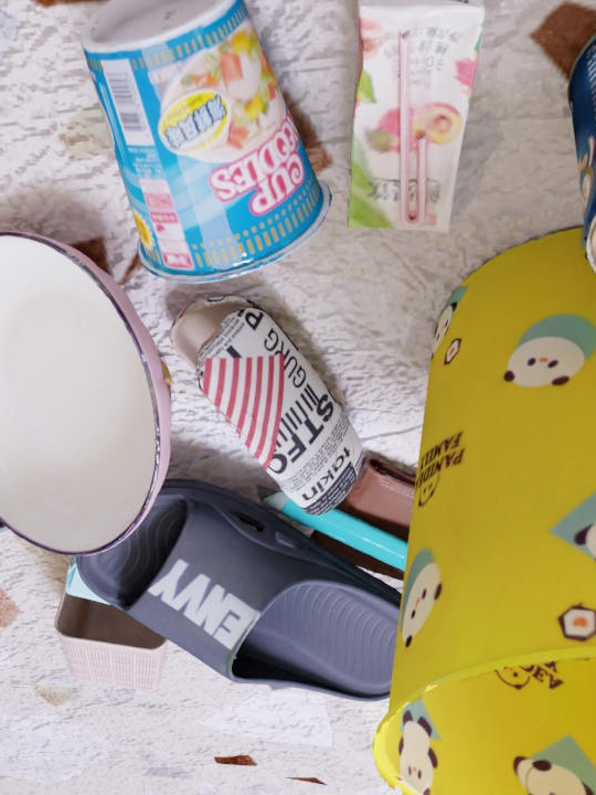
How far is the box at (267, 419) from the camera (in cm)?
62.9
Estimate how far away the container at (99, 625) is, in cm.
84.5
